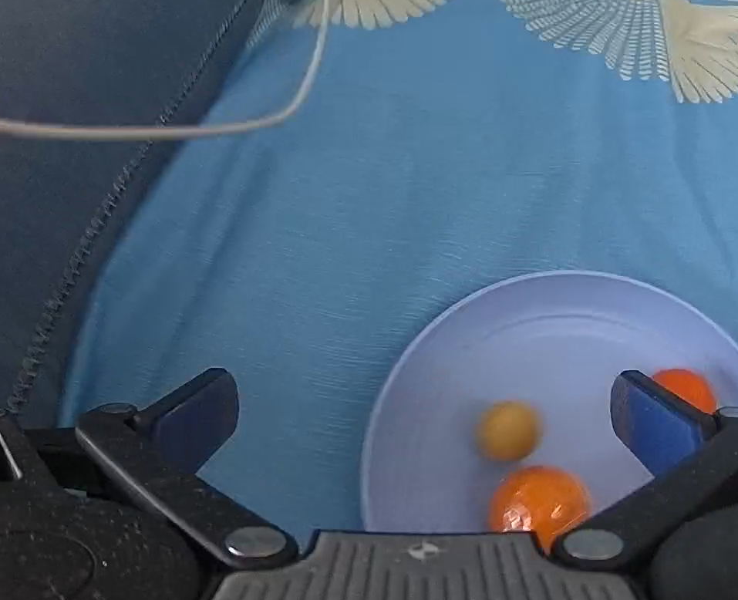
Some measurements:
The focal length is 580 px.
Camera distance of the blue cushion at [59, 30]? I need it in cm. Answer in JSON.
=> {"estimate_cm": 21}
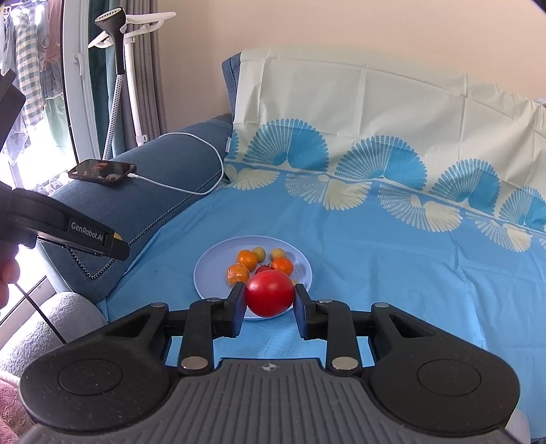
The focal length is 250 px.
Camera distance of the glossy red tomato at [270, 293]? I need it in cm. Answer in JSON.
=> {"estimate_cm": 13}
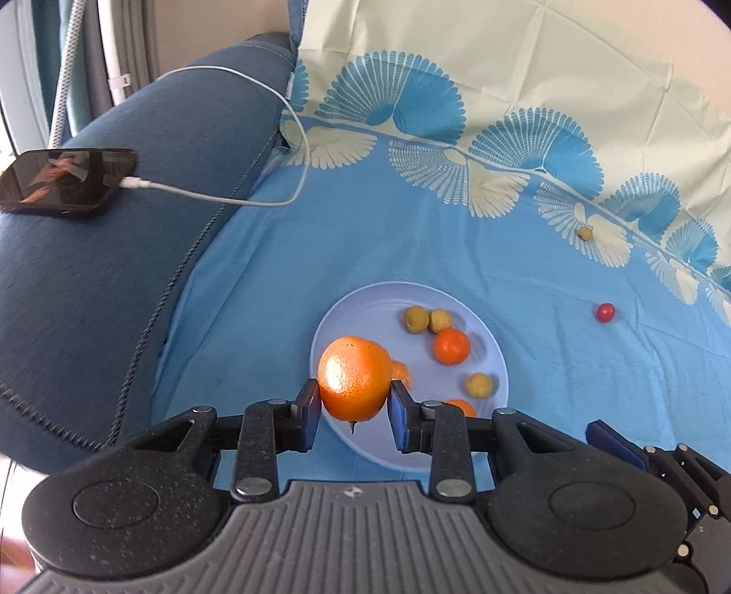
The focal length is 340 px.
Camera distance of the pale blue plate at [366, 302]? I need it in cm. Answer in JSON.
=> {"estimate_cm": 34}
